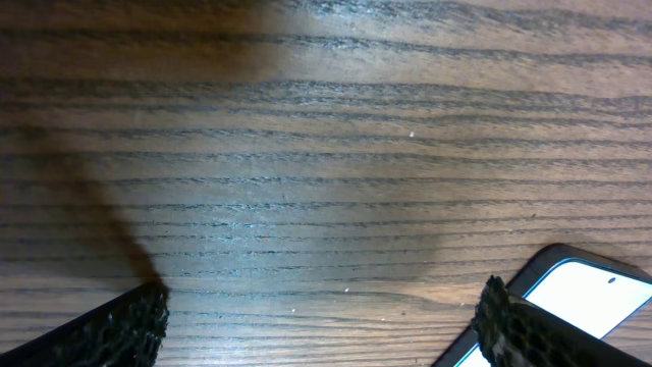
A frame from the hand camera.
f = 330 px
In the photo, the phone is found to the right of the gripper.
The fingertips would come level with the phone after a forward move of 0.032 m.
